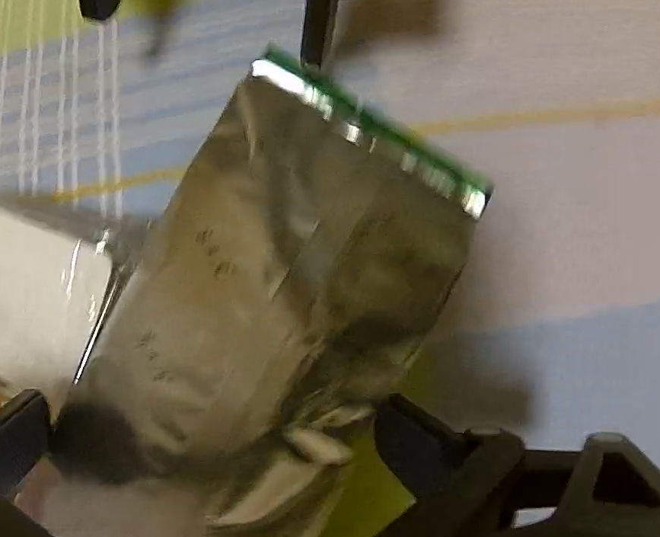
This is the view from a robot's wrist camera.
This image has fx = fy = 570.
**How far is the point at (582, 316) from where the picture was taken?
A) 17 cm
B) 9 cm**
A)

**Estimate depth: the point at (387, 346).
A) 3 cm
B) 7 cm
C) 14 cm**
C)

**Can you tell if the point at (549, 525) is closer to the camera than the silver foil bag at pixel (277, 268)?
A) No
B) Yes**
B)

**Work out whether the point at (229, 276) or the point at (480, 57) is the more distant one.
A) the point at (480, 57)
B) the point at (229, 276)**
A)

